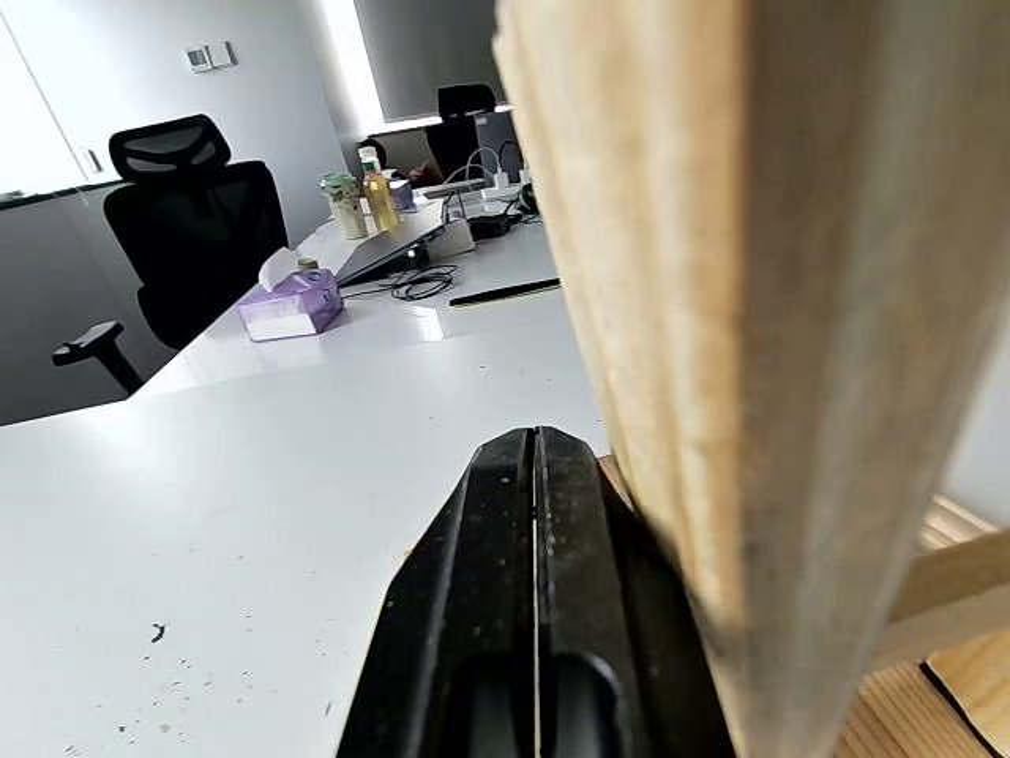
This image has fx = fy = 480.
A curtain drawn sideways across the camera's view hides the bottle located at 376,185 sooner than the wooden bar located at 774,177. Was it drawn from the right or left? Left.
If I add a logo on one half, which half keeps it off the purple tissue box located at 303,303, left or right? Right.
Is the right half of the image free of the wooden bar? No.
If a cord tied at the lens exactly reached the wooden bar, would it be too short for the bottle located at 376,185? Yes.
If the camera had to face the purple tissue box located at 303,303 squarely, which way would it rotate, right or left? Left.
